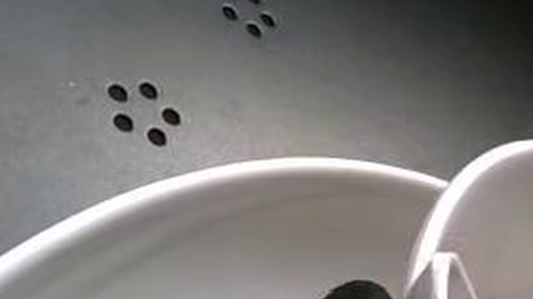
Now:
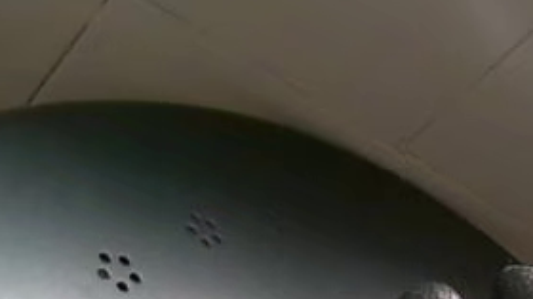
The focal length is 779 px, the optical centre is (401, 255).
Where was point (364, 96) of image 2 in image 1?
out of view
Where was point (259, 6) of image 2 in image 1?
out of view
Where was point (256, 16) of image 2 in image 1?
out of view
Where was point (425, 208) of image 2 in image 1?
out of view
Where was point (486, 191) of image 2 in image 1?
out of view
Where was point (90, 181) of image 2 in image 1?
out of view
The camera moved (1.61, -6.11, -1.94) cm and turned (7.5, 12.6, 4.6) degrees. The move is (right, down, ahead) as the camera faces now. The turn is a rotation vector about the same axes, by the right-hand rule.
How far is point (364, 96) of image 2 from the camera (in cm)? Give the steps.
Same point in image 1: out of view, so can't triangulate
Estimated depth ≈ 46.6 cm
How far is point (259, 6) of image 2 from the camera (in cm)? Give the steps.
Same point in image 1: out of view, so can't triangulate
Estimated depth ≈ 39.7 cm
